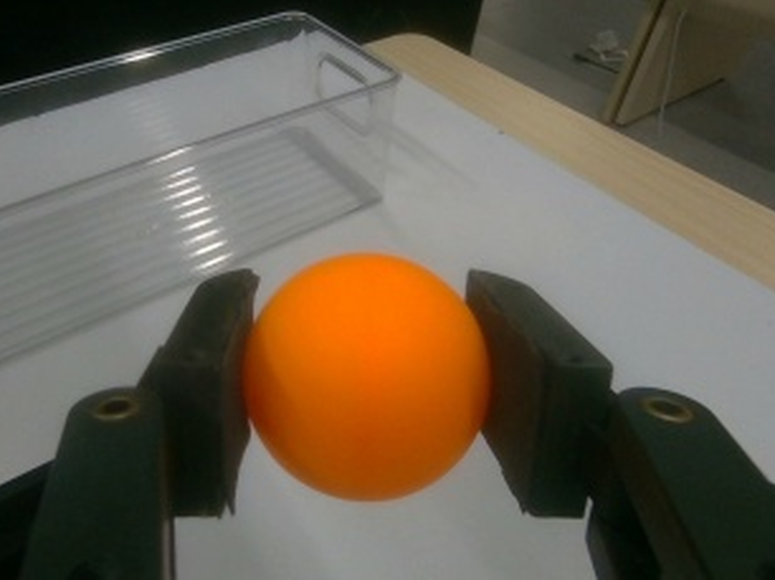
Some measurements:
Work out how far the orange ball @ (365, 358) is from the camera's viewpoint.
Around 7.5 centimeters.

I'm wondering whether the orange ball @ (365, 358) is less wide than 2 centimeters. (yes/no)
no

